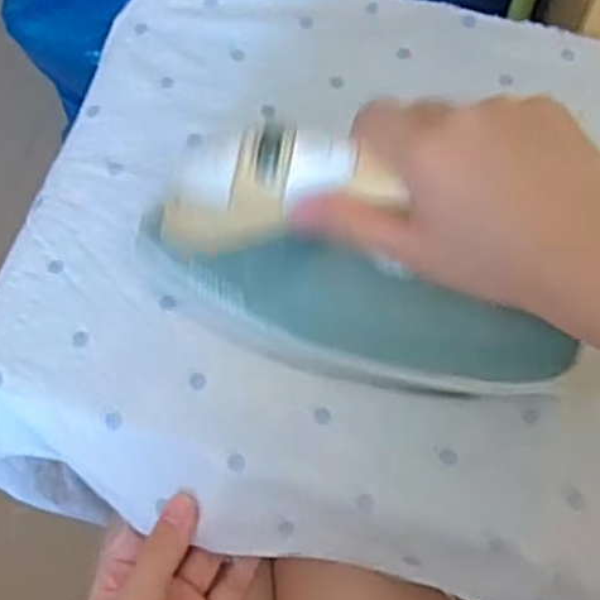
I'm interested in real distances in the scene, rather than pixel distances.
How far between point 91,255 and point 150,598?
171mm

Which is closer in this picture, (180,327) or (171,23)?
(180,327)

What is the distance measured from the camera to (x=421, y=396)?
435mm

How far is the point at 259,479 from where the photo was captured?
0.423m

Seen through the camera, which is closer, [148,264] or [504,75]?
[148,264]

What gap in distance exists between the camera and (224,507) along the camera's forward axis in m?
0.430

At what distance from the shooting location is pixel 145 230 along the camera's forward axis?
44.5 cm

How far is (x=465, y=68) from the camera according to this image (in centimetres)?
51.3

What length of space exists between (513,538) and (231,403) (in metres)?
0.145

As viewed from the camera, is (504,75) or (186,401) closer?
(186,401)

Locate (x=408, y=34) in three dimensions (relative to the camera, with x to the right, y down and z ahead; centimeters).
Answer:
(6.6, -16.1, 52.0)

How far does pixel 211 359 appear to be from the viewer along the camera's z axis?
433 millimetres

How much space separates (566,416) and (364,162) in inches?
6.65

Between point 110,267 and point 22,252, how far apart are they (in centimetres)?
5.0

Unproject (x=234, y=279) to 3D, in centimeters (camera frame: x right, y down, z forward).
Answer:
(-3.2, -1.0, 41.5)

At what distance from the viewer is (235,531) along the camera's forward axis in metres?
0.437

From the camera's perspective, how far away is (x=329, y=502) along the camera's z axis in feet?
1.374

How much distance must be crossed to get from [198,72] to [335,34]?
0.286ft

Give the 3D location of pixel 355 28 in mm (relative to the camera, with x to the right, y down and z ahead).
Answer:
(34, -166, 521)

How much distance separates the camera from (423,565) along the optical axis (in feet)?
1.448

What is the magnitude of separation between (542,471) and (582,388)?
0.149 ft
